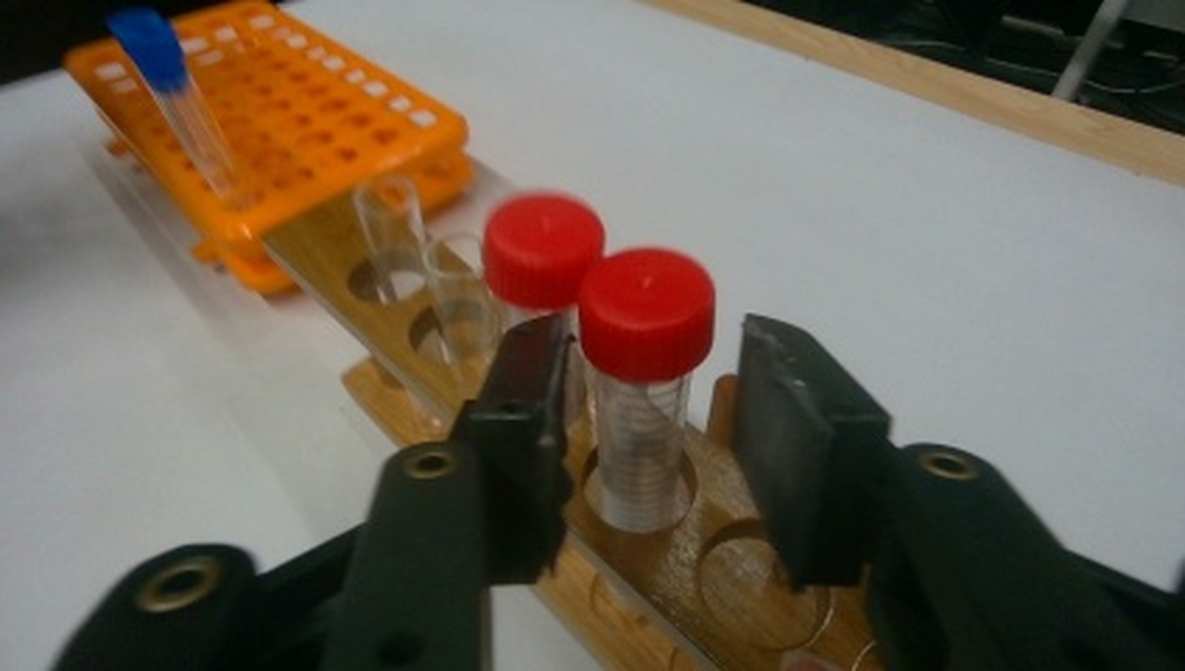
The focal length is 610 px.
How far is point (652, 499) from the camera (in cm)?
11.0
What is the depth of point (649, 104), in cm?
38.3
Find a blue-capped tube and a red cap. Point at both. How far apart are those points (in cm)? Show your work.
Blue-capped tube: pixel (146, 34), depth ~ 19.9 cm
Red cap: pixel (646, 292), depth ~ 7.7 cm
Difference across the image ~ 18.0 cm
Depth difference = 19.9 - 7.7 = 12.2 cm
Distance = sqrt(difference across the image**2 + depth difference**2) = sqrt(18.0**2 + 12.2**2) = 21.7 cm
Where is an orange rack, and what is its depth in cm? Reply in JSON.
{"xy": [328, 121], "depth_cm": 29.6}
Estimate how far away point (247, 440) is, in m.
0.232
